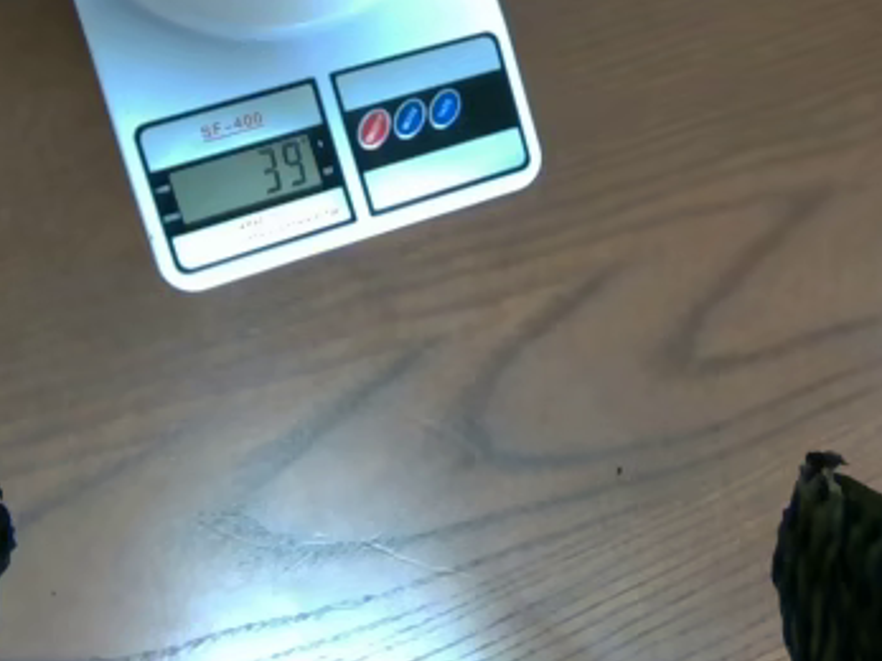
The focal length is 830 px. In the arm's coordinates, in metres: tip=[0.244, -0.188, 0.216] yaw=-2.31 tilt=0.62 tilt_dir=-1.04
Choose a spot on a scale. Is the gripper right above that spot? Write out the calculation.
Scale: at (311, 138)
Where the gripper would land: (270, 392)
Gap right in the image ~ 0.011 m
Gap up in the image ~ 0.094 m
Image right, in the arm's axes = (cos(yaw), sin(yaw)) = (cos(-2.31), sin(-2.31)) = (-0.674, -0.739)
Image up, in the arm's axes = (-sin(yaw), cos(yaw)) = (0.739, -0.674)
Move = gap right * image right + gap up * image up = 0.011 * (-0.674, -0.739) + 0.094 * (0.739, -0.674) = (0.062, -0.071) m
Goal = tip + move = (0.244, -0.188) + (0.062, -0.071) = (0.306, -0.259) m
Distance to move = sqrt(0.062**2 + (-0.071)**2) = 0.094 m
Lined up (within 0.02 m)? 0.094 >= 0.02, so no
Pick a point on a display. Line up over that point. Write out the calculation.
Display: at (268, 174)
Where the gripper would land: (270, 392)
Gap right in the image ~ -0.004 m
Gap up in the image ~ 0.080 m
Image right, in the arm's axes = (cos(yaw), sin(yaw)) = (cos(-2.31), sin(-2.31)) = (-0.674, -0.739)
Image up, in the arm's axes = (-sin(yaw), cos(yaw)) = (0.739, -0.674)
Move = gap right * image right + gap up * image up = -0.004 * (-0.674, -0.739) + 0.080 * (0.739, -0.674) = (0.062, -0.051) m
Goal = tip + move = (0.244, -0.188) + (0.062, -0.051) = (0.306, -0.239) m
Distance to move = sqrt(0.062**2 + (-0.051)**2) = 0.080 m
Lined up before moving (within 0.02 m)? 0.080 >= 0.02, so no
